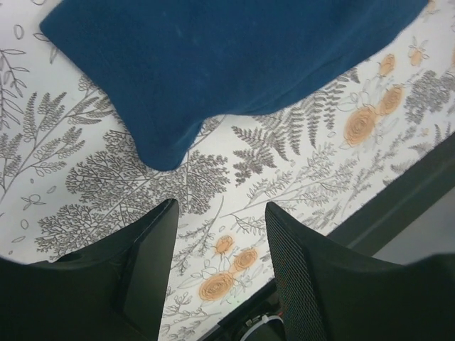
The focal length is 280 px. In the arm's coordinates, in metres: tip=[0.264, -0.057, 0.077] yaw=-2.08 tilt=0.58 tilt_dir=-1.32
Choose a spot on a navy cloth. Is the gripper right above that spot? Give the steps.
Navy cloth: at (212, 64)
Going straight down, the gripper lands at: (182, 159)
Gap right in the image ≈ 0.021 m
Gap up in the image ≈ 0.065 m
Image right, in the arm's axes = (cos(yaw), sin(yaw)) = (cos(-2.08), sin(-2.08)) = (-0.487, -0.873)
Image up, in the arm's axes = (-sin(yaw), cos(yaw)) = (0.873, -0.487)
Move = gap right · image right + gap up · image up = 0.021 · (-0.487, -0.873) + 0.065 · (0.873, -0.487) = (0.047, -0.050) m
New position = tip + move = (0.264, -0.057) + (0.047, -0.050) = (0.311, -0.107) m
Distance to move = √(0.047² + (-0.050)²) = 0.069 m
Lined up (within 0.02 m)? 0.069 ≥ 0.02, so no
